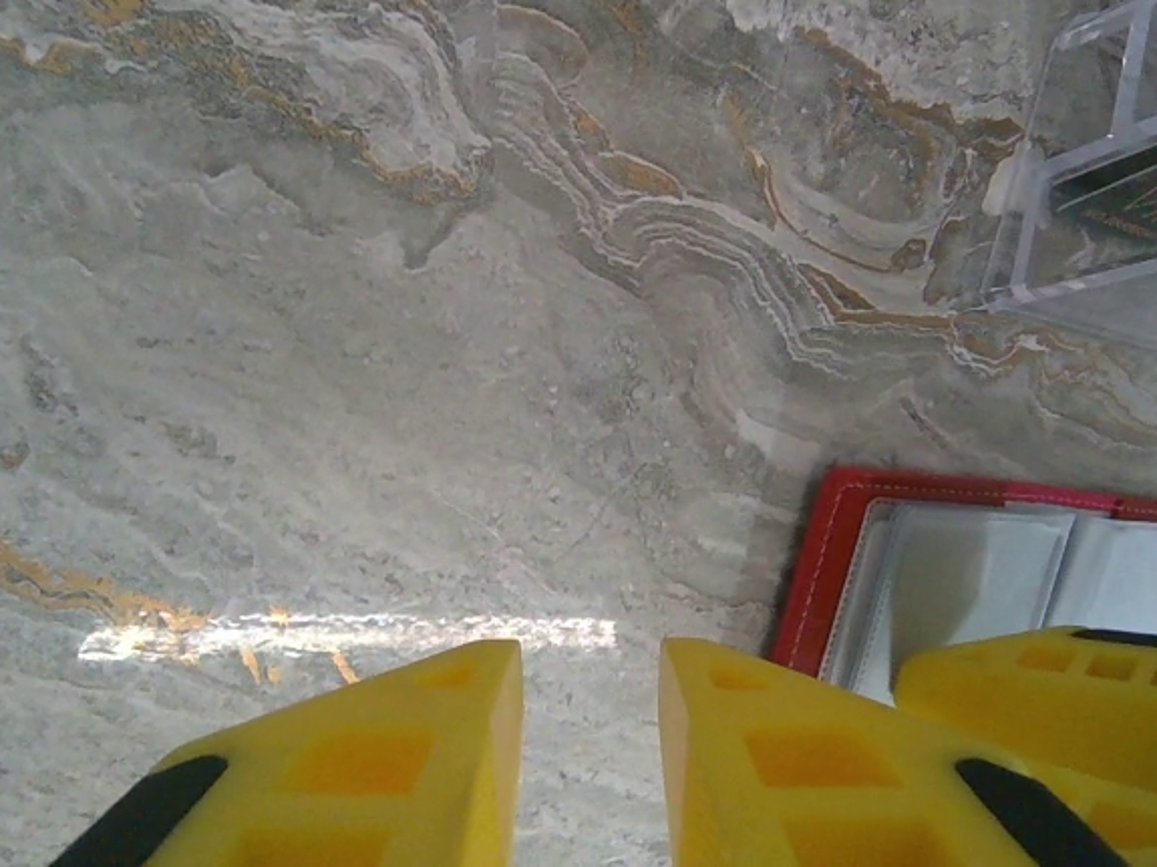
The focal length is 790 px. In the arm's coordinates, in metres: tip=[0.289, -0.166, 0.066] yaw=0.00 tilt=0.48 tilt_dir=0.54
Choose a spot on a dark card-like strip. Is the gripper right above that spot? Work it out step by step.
Dark card-like strip: pixel (1133, 171)
Where the gripper would land: (469, 527)
Gap right in the picture ≈ 0.132 m
Gap up in the picture ≈ 0.062 m
Picture right, in the arm's axes = (cos(yaw), sin(yaw)) = (cos(0.00), sin(0.00)) = (1.000, 0.000)
Picture up, in the arm's axes = (-sin(yaw), cos(yaw)) = (0.000, 1.000)
Move = gap right * picture right + gap up * picture up = 0.132 * (1.000, 0.000) + 0.062 * (0.000, 1.000) = (0.132, 0.062) m
Goal = tip + move = (0.289, -0.166) + (0.132, 0.062) = (0.421, -0.104) m
Length of the move = sqrt(0.132^2 + 0.062^2) = 0.146 m
Lined up (within 0.02 m)? 0.146 >= 0.02, so no
